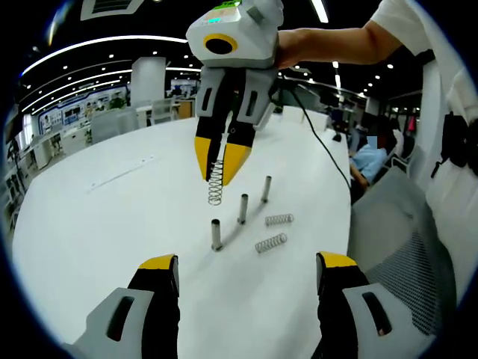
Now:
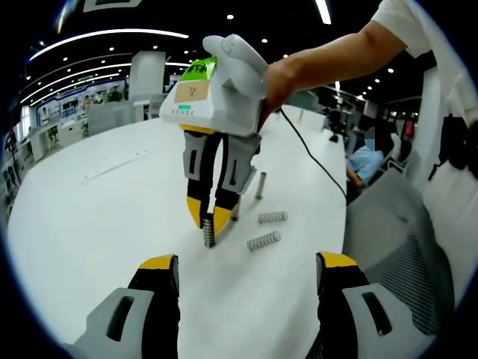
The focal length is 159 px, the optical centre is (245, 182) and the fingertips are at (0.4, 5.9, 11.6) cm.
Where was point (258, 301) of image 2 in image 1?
[265, 302]
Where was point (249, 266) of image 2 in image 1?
[256, 268]
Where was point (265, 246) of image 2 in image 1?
[272, 248]
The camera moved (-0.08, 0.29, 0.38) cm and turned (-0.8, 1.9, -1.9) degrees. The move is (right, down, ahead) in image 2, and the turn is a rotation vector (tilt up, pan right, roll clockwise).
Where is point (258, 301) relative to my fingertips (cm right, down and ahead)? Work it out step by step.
Match in image 1: (265, 302)
Lens distortion: too large to triangulate
Depth ≈ 15.5 cm
Right of the camera ≈ 1.7 cm
Down from the camera ≈ 14.8 cm
Offset = (right, down, depth) − fingertips = (1.7, 14.8, 15.5) − (0.4, 5.9, 11.6) = (1.3, 8.9, 3.9) cm
Between the fingers? no
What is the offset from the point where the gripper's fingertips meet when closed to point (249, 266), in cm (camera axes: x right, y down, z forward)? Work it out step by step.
Match in image 1: (256, 268)
Lens distortion: too large to triangulate
Depth ≈ 20.0 cm
Right of the camera ≈ 0.7 cm
Down from the camera ≈ 11.9 cm
Offset = (right, down, depth) − fingertips = (0.7, 11.9, 20.0) − (0.4, 5.9, 11.6) = (0.3, 6.0, 8.4) cm
Between the fingers? no
